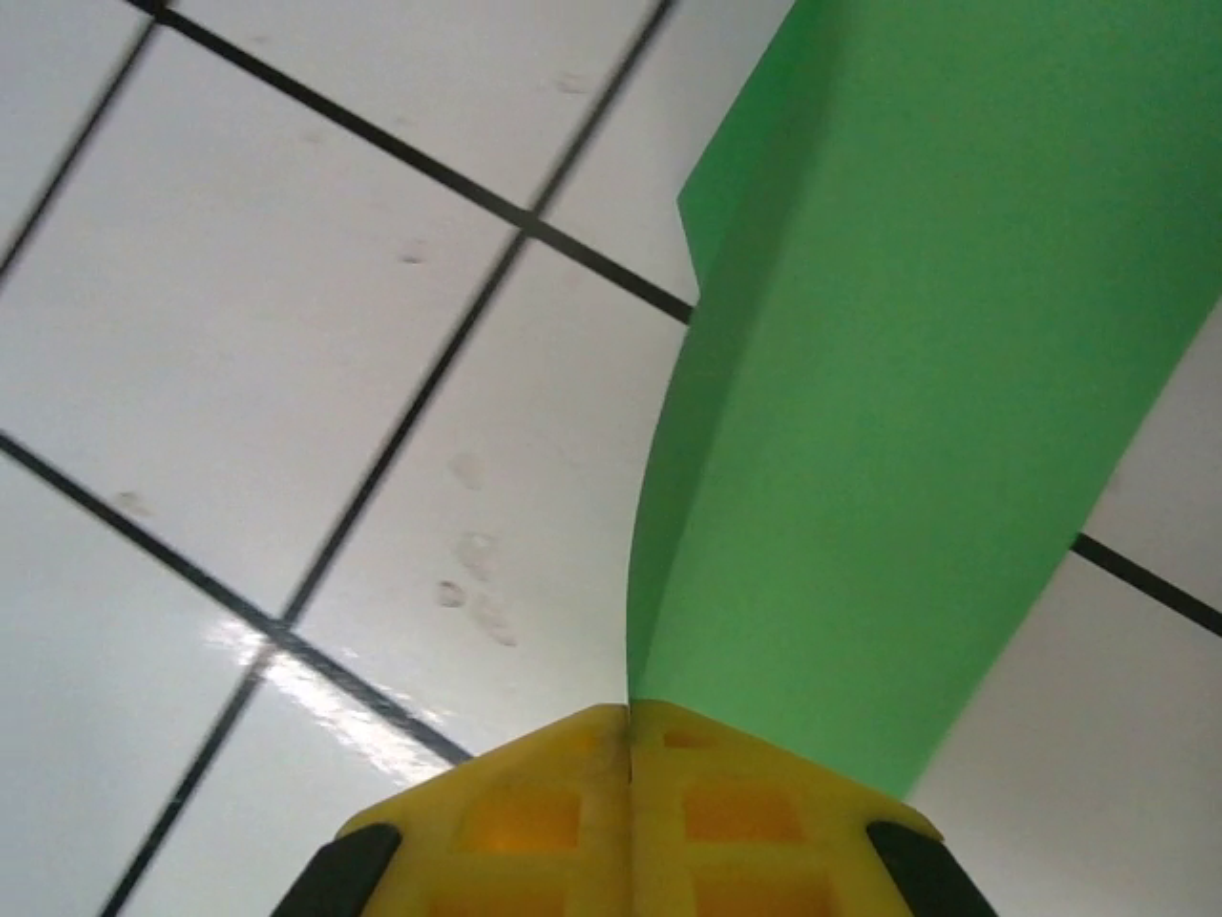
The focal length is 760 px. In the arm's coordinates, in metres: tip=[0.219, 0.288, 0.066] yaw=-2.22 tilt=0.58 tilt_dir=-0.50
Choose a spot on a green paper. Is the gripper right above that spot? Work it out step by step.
Green paper: at (919, 384)
Where the gripper would land: (652, 674)
Offset right in the image ≈ 0.052 m
Offset up in the image ≈ 0.055 m
Image right, in the arm's axes = (cos(yaw), sin(yaw)) = (cos(-2.22), sin(-2.22)) = (-0.605, -0.797)
Image up, in the arm's axes = (-sin(yaw), cos(yaw)) = (0.797, -0.605)
Move = offset right × image right + offset up × image up = 0.052 × (-0.605, -0.797) + 0.055 × (0.797, -0.605) = (0.012, -0.075) m
Goal = tip + move = (0.219, 0.288) + (0.012, -0.075) = (0.231, 0.213) m
Length of the move = √(0.012² + (-0.075)²) = 0.076 m
Lined up (within 0.02 m)? 0.076 ≥ 0.02, so no
